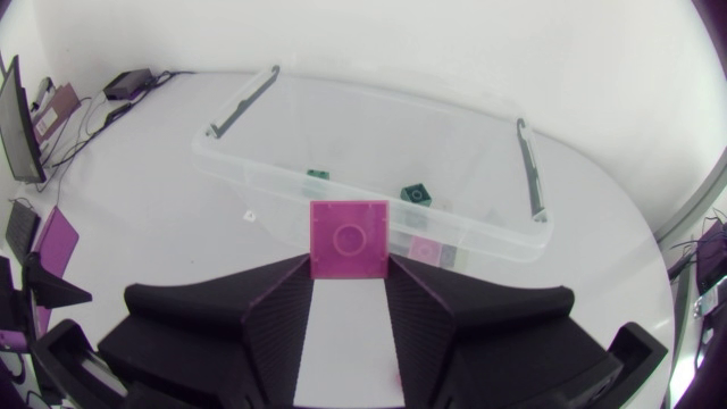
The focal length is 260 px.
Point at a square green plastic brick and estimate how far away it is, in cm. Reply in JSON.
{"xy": [415, 193], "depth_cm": 34.6}
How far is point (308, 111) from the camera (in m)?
0.303
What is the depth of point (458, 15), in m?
0.363
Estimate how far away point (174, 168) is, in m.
0.390
